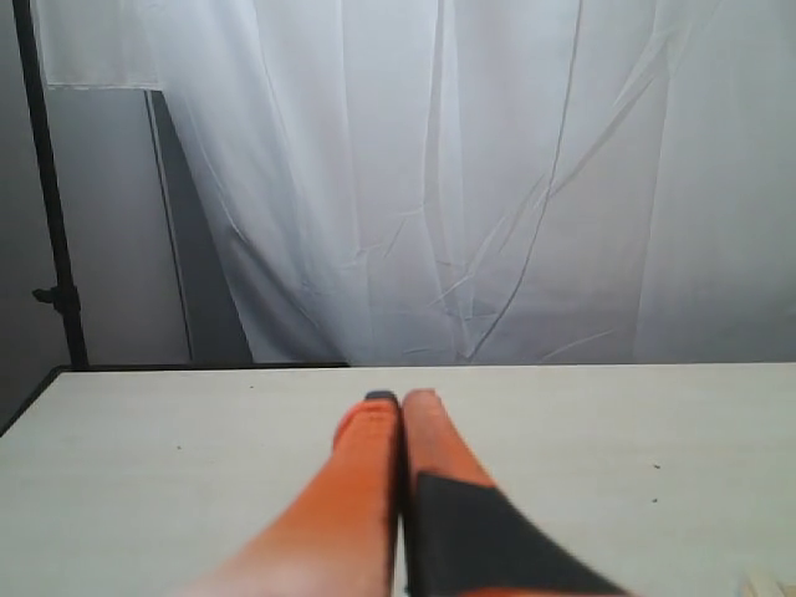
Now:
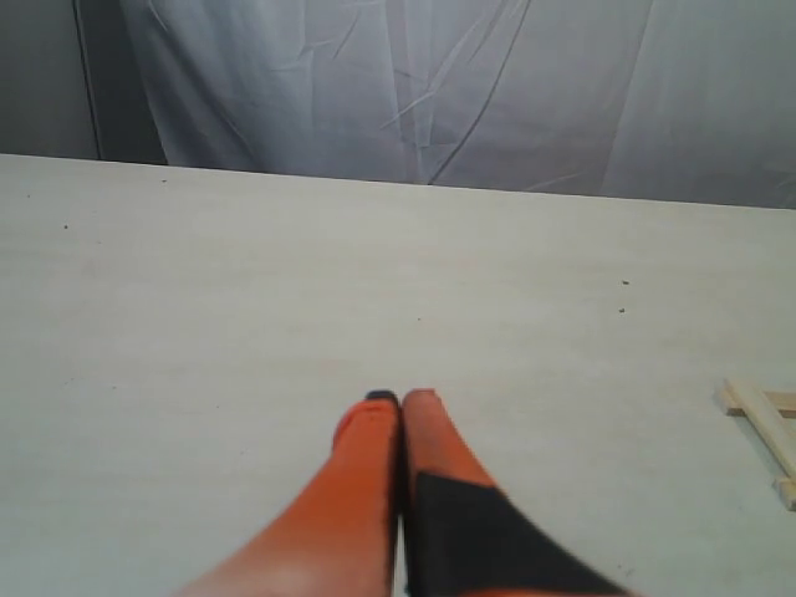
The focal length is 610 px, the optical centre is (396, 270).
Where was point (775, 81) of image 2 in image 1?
[781, 241]
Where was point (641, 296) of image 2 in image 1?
[671, 480]
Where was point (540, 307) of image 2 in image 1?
[580, 501]
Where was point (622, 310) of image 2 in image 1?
[655, 500]
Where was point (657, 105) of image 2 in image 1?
[674, 269]
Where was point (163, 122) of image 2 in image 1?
[243, 308]
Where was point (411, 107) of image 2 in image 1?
[453, 288]
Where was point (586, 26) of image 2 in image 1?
[598, 214]
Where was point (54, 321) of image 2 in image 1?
[181, 550]
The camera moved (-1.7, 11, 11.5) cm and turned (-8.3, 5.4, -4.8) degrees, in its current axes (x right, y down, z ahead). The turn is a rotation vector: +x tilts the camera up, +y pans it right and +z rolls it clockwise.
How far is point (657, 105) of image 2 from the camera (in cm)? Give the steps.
In image 1: (674, 269)
Lens distortion: small
With the camera's turn undone = (674, 269) rotated by (8.3, -5.4, 4.8) degrees = (612, 202)
Parallax in y = 202 - 105 = 97 px
Pixels from centre = 202 - 270 = -68 px
Depth = (focal length · move down - pixels from centre · move ahead) / parallax = (610 · 11 - (-68) · 11.5) / 97 = (6710 - (-782)) / 97 = 7492 / 97 = 77.2 cm
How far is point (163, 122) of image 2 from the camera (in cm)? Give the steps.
In image 1: (243, 308)
Lens distortion: small
With the camera's turn undone = (243, 308) rotated by (8.3, -5.4, 4.8) degrees = (181, 203)
Parallax in y = 203 - 122 = 81 px
Pixels from centre = 203 - 270 = -67 px
Depth = (focal length · move down - pixels from centre · move ahead) / parallax = (610 · 11 - (-67) · 11.5) / 81 = (6710 - (-770.5)) / 81 = 7480.5 / 81 = 92.4 cm
